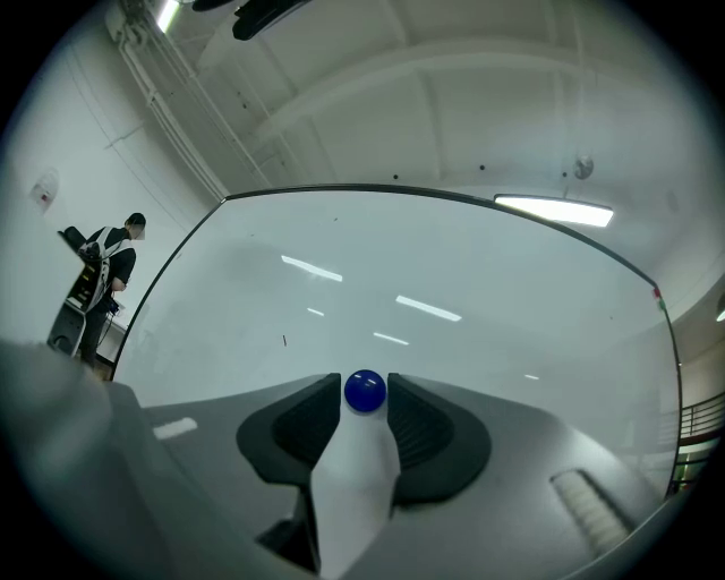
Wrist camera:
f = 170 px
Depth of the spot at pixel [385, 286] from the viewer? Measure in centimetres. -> Roughly 16.2 centimetres.
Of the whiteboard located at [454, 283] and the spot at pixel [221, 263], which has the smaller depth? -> Closer: the whiteboard located at [454, 283]
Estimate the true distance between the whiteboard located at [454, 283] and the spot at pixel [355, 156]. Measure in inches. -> That's roughly 96.8 inches.
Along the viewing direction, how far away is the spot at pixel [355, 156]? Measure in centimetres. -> Roughly 191.0 centimetres from the viewpoint.
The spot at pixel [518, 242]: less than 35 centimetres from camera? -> Yes.
